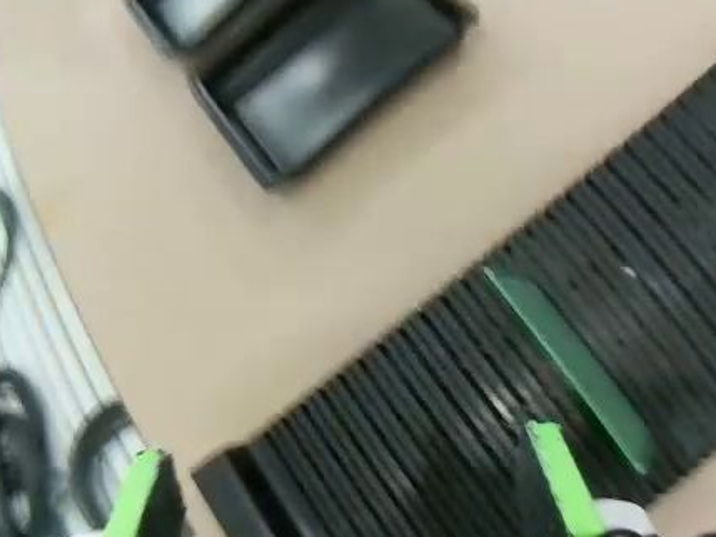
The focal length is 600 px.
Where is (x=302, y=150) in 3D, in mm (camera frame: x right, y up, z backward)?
(-40, 84, -426)

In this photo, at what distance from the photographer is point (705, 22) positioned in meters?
0.348

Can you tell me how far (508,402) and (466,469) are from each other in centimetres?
4.5

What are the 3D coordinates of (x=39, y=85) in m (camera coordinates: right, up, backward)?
(-0.342, 0.198, -0.566)

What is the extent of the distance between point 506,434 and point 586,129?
19.9 centimetres

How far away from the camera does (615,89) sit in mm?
361

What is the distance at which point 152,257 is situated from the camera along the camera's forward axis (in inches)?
18.03

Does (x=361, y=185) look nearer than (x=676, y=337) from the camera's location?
No

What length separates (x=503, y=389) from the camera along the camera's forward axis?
0.329 metres

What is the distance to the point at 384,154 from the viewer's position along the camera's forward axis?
1.335ft

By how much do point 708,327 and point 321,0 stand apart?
36.7 cm

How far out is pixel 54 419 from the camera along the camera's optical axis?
64.8 centimetres

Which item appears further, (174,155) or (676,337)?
(174,155)

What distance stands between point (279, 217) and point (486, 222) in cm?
14.6

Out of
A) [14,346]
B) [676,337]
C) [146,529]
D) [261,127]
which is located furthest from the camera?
[14,346]

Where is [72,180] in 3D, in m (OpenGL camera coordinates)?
(-0.263, 0.082, -0.512)

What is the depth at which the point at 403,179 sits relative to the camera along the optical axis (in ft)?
1.308

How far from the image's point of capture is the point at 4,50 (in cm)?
61.2

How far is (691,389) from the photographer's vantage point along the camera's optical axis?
0.962 ft

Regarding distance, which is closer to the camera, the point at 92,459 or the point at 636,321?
the point at 636,321

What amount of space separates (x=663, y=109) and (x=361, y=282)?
22.3 centimetres

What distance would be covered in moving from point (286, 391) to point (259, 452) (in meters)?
0.047

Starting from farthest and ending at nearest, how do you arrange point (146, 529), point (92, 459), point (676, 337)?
point (92, 459)
point (676, 337)
point (146, 529)
